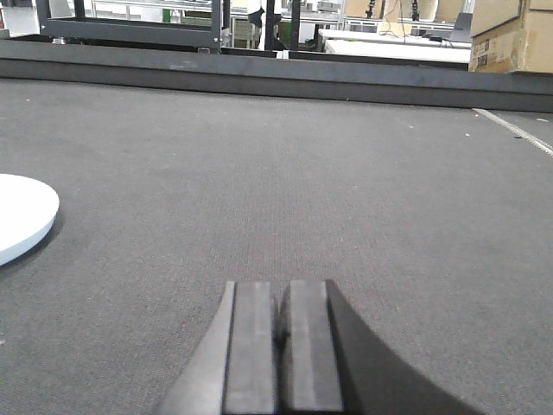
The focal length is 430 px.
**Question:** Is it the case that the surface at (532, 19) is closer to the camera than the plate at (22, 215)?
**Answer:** No

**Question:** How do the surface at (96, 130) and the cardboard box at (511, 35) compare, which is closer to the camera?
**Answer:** The surface at (96, 130)

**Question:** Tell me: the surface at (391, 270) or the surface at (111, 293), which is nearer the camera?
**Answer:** The surface at (111, 293)

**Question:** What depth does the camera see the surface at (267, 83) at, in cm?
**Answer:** 92.1cm

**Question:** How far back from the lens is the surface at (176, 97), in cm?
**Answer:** 87.4cm

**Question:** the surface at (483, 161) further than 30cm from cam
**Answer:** Yes

